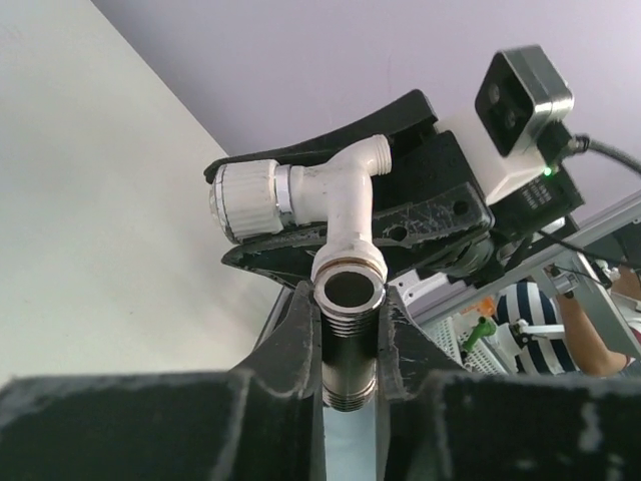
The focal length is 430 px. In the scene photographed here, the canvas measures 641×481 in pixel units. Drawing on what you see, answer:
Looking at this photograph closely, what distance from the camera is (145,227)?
520 millimetres

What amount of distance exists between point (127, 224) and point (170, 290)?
0.286 ft

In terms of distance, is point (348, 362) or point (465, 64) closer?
point (348, 362)

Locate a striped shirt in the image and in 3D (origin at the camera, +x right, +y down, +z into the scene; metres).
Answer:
(538,316), at (0.789, 0.274, 1.486)

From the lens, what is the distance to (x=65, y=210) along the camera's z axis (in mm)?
450

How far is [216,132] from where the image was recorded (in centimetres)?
79.6

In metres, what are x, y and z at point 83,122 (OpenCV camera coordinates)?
(-0.279, -0.140, 0.534)

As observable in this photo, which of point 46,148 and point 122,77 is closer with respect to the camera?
point 46,148

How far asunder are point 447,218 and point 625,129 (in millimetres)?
675

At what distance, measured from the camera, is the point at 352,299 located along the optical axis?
0.123 m

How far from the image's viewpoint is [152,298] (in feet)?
1.555

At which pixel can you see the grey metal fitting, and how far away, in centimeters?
[348, 341], 12.2 centimeters

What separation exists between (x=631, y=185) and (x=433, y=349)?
82.4cm

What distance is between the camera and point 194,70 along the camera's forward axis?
753mm

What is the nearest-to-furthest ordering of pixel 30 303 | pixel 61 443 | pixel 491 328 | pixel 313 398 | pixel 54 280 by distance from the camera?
1. pixel 61 443
2. pixel 313 398
3. pixel 30 303
4. pixel 54 280
5. pixel 491 328

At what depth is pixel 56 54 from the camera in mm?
560

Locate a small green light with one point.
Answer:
(546, 171)

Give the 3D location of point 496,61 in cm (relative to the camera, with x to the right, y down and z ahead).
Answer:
(8.7, -8.9, 20.5)

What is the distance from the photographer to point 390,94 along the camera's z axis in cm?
71.6

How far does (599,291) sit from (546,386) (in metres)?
1.094
